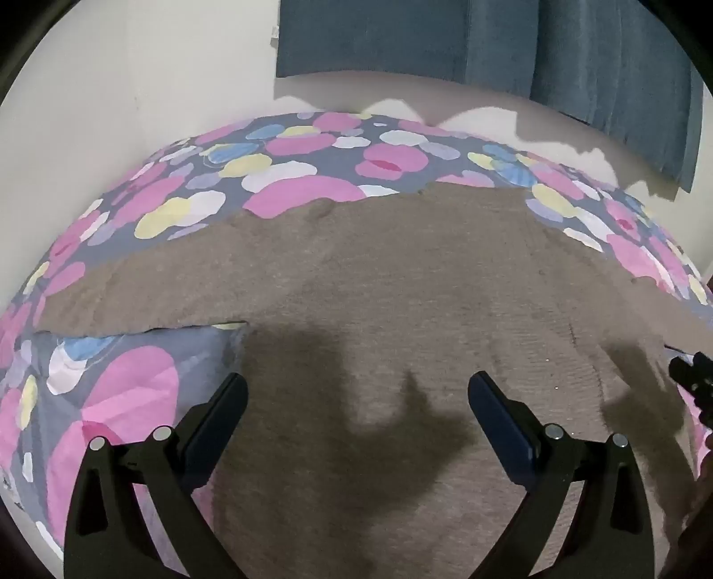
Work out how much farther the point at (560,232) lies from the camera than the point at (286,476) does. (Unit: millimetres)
187 mm
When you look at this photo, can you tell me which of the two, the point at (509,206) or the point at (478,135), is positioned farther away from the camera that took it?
The point at (478,135)
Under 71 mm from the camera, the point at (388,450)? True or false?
False
